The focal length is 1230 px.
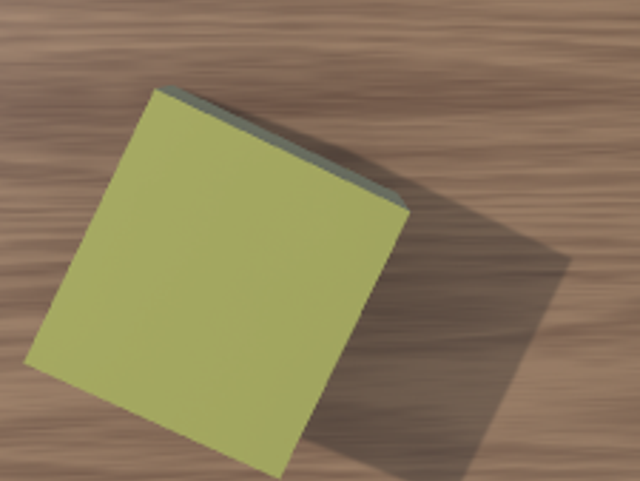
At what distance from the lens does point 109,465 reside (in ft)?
0.930

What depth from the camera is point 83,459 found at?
0.929 ft

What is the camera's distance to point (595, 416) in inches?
11.17

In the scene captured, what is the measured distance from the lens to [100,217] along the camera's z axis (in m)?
0.243

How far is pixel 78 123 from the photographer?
10.71 inches

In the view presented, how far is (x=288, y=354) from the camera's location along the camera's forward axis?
0.811 ft

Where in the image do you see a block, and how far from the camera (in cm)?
(217, 280), 24.5 cm

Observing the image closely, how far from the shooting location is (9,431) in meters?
0.282

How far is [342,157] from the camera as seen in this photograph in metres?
0.274
